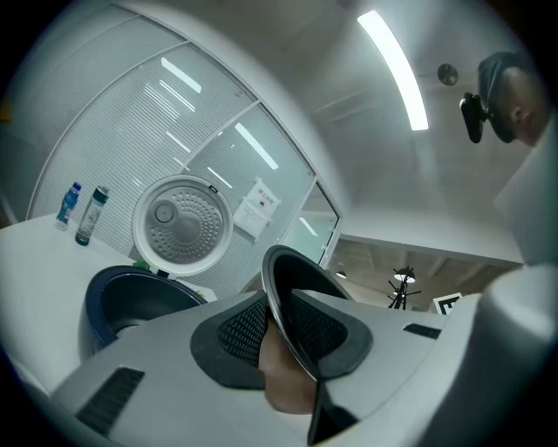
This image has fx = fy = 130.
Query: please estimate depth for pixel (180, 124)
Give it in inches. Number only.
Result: 28.4
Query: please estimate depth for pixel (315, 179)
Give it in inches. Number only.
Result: 64.6
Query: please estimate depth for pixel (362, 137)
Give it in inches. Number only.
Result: 65.8
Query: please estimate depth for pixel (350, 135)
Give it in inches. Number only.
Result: 68.6
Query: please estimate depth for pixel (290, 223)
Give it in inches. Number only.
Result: 58.1
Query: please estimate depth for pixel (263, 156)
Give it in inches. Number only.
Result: 47.1
